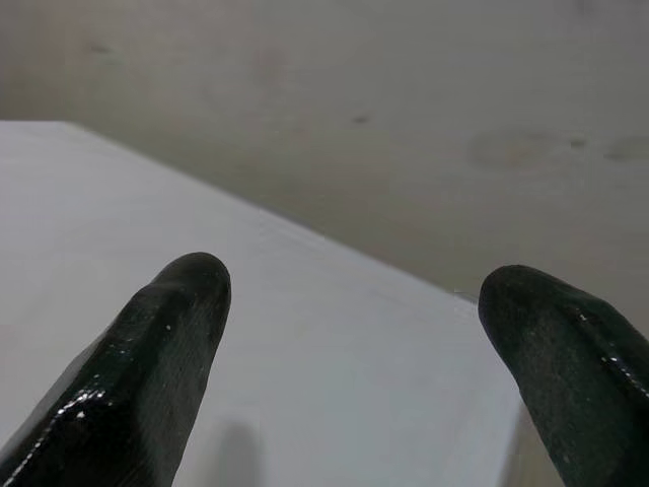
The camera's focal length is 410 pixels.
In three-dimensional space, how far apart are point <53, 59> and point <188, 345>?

104.1 cm

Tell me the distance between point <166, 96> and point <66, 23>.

27.0 cm

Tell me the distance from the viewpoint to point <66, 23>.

81.6 cm

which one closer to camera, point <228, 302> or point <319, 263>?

Point <228, 302>

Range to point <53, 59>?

85.5 cm

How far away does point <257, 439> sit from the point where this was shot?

20.6 cm

